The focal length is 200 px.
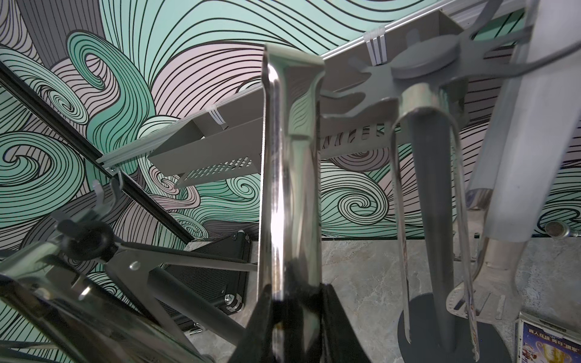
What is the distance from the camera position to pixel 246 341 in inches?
2.49

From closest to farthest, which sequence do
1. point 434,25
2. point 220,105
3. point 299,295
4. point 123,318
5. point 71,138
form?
point 299,295 < point 123,318 < point 434,25 < point 220,105 < point 71,138

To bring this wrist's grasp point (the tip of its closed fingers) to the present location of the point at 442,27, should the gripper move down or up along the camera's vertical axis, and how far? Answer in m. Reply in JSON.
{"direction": "up", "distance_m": 0.192}

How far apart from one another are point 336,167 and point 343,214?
0.14 m

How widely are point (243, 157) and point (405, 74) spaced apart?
177 millimetres

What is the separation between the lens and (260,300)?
0.270 feet

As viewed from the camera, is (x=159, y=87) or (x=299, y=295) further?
(x=159, y=87)

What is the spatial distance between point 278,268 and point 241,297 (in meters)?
0.50

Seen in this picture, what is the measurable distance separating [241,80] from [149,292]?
1.025ft

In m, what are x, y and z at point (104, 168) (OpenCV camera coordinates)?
(-0.582, -0.033, 0.620)

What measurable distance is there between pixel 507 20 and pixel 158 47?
49.7 cm

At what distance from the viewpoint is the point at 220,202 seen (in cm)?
63.3

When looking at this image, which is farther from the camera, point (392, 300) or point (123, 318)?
point (392, 300)

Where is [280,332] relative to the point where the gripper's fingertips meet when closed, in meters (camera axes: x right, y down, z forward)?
(-0.007, 0.008, -0.012)

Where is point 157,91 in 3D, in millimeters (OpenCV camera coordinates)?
(-285, -168, 419)

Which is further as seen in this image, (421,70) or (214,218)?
(214,218)

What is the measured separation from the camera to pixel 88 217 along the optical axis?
13.2cm

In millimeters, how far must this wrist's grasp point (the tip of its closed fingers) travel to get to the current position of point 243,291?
516

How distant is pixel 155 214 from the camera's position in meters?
0.76

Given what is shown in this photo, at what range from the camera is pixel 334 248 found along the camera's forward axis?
51.9cm

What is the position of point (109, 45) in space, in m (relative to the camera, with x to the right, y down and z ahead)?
(-0.353, -0.237, 0.386)

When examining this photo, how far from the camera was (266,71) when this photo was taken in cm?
9.6

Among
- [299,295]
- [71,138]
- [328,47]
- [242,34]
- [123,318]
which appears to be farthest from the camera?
[71,138]

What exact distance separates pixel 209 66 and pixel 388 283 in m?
0.51

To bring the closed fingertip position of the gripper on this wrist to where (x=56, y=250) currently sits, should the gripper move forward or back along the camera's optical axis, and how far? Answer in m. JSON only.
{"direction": "forward", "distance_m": 0.026}

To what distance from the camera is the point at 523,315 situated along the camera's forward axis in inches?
11.53

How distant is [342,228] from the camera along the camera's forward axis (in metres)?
0.54
